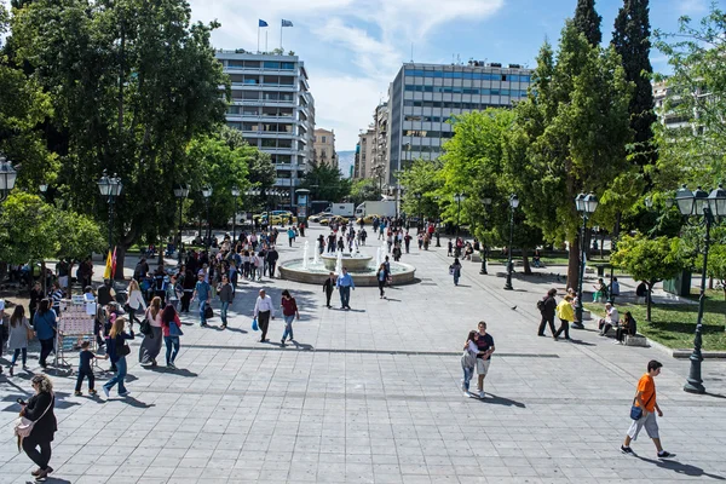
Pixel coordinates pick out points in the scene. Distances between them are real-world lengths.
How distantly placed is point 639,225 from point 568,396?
27761mm

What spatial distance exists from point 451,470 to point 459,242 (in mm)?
29401

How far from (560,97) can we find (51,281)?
2118cm

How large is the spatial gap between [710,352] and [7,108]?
2286 centimetres

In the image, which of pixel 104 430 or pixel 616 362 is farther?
pixel 616 362

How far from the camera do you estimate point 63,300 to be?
15070mm

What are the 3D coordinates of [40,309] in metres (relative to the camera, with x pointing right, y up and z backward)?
(-6.65, -1.39, -13.42)

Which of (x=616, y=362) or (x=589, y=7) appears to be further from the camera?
(x=589, y=7)

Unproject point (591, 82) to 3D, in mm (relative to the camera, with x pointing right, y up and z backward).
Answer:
(8910, 6216, -25422)

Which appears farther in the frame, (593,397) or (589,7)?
(589,7)

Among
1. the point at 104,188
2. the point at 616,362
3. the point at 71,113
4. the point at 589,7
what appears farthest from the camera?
the point at 589,7

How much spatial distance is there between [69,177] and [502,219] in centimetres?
2026

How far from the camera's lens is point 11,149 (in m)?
22.7

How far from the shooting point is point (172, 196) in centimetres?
2711

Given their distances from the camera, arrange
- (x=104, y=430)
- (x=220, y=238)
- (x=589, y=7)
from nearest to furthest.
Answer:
(x=104, y=430) < (x=589, y=7) < (x=220, y=238)

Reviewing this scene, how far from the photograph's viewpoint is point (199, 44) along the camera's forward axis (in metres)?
26.8

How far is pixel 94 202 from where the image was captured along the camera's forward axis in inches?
1027

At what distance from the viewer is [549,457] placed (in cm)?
959

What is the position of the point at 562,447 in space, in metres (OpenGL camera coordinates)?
(3.07, -3.16, -10.04)

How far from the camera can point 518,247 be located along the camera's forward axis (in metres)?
33.3

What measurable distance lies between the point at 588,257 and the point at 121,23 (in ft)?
98.1

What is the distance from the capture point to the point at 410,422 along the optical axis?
1088 cm

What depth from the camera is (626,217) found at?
36.0 metres
